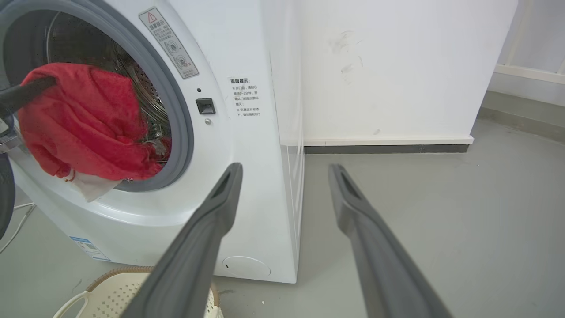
The spot at pixel <306, 274> appears at a camera distance of 56.3 centimetres.
In this image, the depth of the spot at pixel <362, 204> is roughly 8.3 centimetres.
The vector from the spot at pixel <505, 129> to the spot at pixel <450, 126> has a length of 42.9 centimetres.
